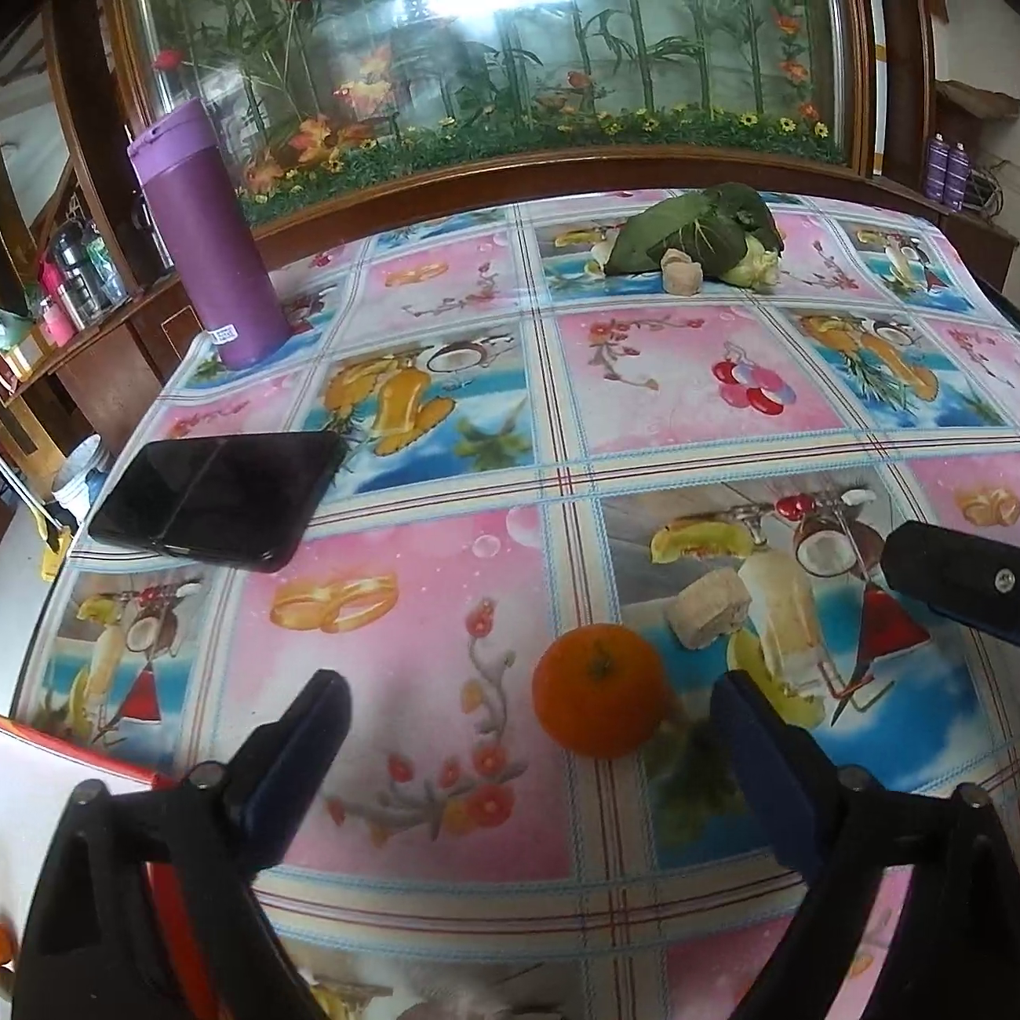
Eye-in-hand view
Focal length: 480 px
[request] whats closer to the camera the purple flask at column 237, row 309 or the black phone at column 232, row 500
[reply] black phone
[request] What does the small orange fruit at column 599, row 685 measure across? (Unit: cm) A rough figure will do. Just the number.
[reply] 3
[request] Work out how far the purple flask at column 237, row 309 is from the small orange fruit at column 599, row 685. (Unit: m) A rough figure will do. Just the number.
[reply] 0.35
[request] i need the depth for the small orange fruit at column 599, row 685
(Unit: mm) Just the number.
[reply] 108
